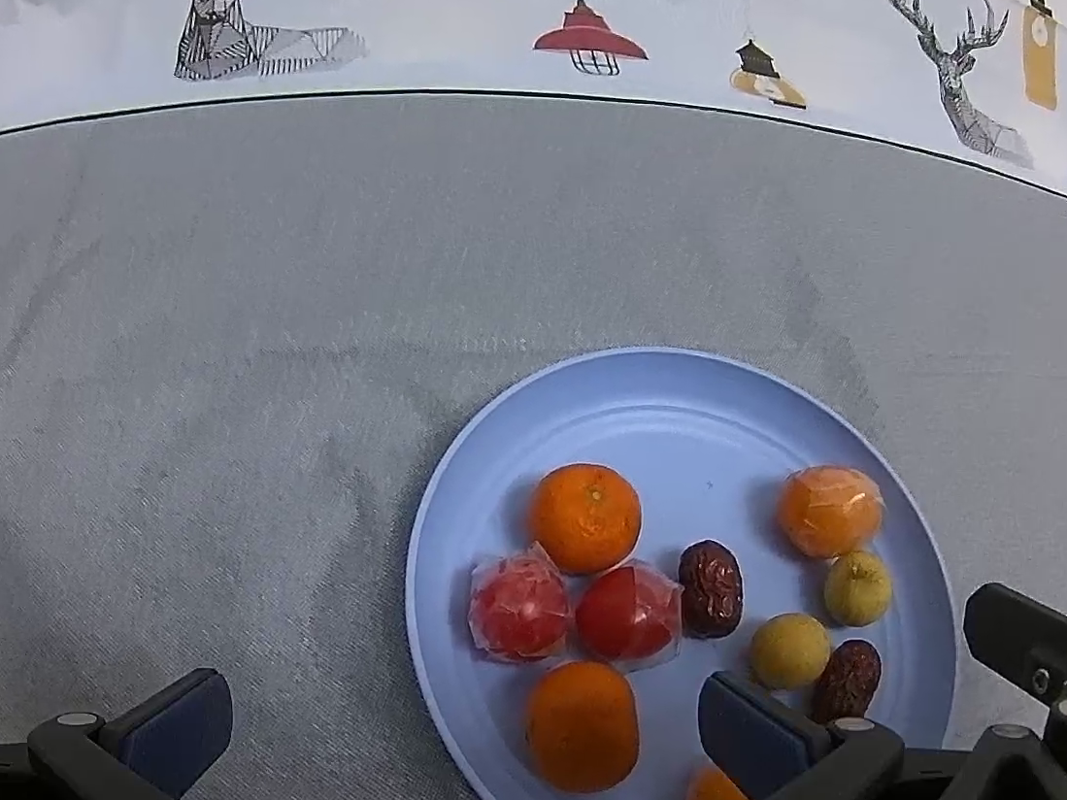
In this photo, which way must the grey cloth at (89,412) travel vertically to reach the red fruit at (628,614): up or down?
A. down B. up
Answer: A
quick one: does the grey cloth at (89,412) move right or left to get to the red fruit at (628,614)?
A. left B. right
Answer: B
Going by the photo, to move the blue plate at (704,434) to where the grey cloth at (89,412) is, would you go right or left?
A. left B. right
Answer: A
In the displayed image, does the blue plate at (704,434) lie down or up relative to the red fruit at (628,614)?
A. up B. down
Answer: A
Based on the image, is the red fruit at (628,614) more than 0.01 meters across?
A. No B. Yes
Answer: B
